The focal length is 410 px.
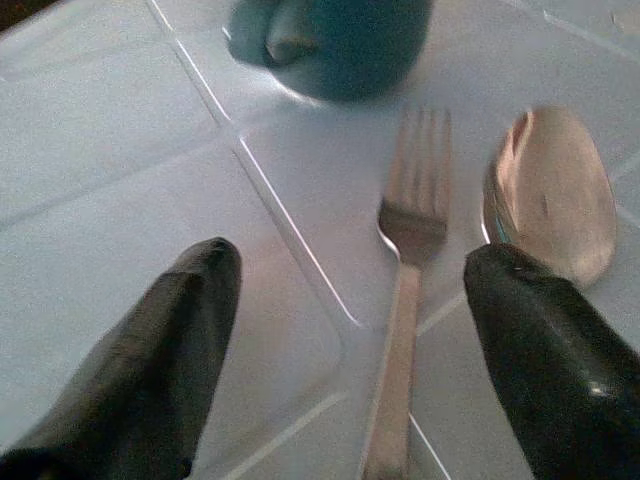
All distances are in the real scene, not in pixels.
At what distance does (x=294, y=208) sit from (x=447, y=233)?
0.050m

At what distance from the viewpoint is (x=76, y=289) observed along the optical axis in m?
0.111

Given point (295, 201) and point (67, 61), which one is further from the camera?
point (67, 61)

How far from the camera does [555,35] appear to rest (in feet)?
0.707

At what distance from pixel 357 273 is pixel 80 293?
0.253 ft

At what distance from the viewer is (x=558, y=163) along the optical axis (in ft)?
0.409

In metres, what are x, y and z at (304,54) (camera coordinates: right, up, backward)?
(-0.005, 0.065, -0.145)

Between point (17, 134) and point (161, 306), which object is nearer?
point (161, 306)

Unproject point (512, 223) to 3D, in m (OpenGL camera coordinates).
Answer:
(0.058, 0.003, -0.120)

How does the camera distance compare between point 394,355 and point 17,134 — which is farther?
point 17,134

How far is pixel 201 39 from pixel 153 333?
19.3 centimetres

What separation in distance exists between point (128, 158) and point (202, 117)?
0.114 feet

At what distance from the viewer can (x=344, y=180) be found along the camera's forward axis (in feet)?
0.463

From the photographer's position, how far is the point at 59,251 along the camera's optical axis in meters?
0.120

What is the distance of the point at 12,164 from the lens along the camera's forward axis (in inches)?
5.75

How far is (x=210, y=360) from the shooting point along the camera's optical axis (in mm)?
79

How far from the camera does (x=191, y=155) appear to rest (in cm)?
15.0

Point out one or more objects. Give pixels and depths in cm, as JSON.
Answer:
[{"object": "fork", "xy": [408, 271], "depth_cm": 11.7}, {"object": "spoon", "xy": [552, 189], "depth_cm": 12.2}]
